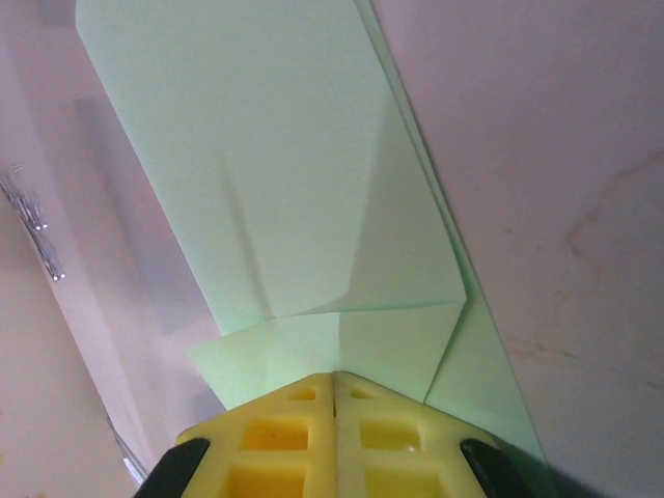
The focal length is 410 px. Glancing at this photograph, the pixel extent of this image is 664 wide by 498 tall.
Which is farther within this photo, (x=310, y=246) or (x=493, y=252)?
(x=310, y=246)

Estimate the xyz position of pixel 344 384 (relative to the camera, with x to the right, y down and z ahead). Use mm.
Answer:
(3, 28, 84)

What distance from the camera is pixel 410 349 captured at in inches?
2.85

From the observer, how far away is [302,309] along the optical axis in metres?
0.094

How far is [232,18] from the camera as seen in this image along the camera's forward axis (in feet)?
0.252

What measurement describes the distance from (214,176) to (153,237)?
6.7 centimetres

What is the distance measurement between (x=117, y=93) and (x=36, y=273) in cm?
57.8

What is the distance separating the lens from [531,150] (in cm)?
4.6

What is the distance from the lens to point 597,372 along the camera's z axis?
49 millimetres

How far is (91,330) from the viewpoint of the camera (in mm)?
409

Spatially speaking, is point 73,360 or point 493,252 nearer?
point 493,252

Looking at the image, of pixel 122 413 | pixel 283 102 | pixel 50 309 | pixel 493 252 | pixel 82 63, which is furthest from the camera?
pixel 50 309

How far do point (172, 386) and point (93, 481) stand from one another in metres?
0.576

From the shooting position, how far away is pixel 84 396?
623 millimetres

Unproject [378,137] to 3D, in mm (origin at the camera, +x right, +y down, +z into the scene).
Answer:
(7, -17, 61)

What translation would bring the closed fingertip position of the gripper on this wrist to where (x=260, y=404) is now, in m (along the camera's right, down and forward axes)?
(-0.014, -0.005, -0.018)

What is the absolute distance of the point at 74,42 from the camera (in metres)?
0.146

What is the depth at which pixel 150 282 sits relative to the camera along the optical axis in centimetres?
18.3

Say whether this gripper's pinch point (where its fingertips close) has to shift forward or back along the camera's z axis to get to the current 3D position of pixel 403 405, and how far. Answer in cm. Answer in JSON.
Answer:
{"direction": "back", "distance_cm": 1.9}

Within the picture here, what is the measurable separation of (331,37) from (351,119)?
12 millimetres

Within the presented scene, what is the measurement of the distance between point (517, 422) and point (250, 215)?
0.224 feet

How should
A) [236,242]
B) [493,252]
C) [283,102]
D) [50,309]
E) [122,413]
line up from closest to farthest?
[493,252]
[283,102]
[236,242]
[122,413]
[50,309]

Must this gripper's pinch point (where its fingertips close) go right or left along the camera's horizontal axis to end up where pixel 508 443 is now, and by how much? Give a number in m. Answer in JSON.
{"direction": "right", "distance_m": 0.027}

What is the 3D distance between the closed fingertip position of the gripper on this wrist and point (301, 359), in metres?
0.013

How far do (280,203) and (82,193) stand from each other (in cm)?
18.7

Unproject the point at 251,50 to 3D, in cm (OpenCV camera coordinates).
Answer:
(-1.5, -3.7, 7.6)

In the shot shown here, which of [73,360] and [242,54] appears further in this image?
[73,360]
